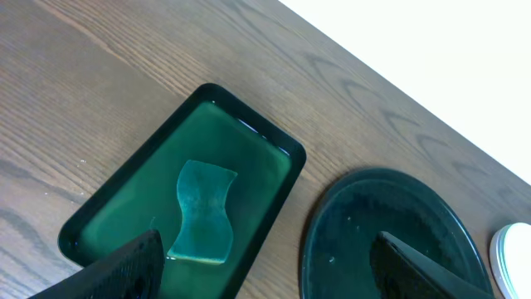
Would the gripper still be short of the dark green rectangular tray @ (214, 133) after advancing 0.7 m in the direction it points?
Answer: No.
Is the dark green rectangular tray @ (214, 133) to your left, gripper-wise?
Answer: Yes.
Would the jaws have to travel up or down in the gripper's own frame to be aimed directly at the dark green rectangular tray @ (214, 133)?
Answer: Down.
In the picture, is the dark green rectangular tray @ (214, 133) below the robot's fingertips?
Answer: No.
